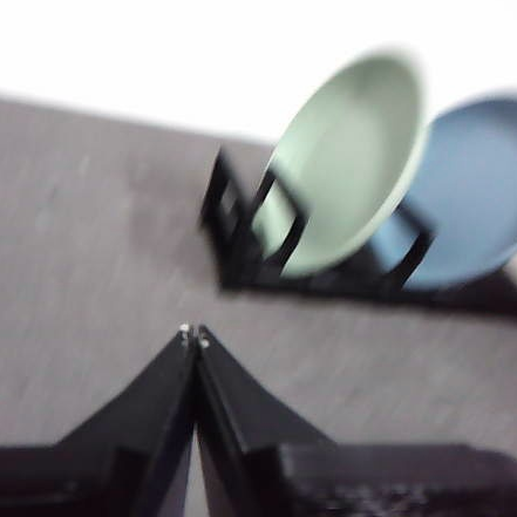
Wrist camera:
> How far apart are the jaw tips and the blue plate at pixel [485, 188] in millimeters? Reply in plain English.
It's 448 mm.
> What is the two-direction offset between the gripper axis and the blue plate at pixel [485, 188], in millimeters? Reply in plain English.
It's 266 mm to the right and 58 mm down in the gripper's frame.
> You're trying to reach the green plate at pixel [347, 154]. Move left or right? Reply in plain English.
Hmm, right.
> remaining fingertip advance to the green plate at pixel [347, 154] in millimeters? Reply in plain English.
Around 356 mm to go.
